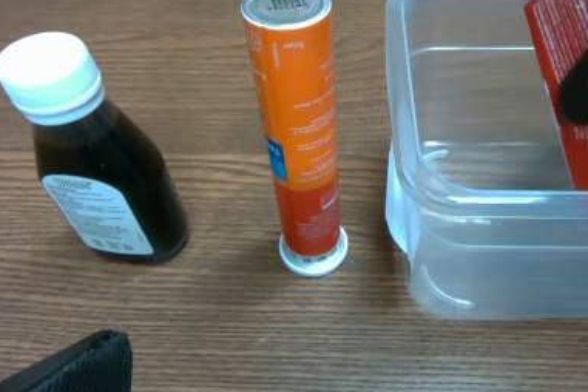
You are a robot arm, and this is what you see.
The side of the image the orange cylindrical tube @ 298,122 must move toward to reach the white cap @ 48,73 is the left.
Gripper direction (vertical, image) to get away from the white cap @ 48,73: down.
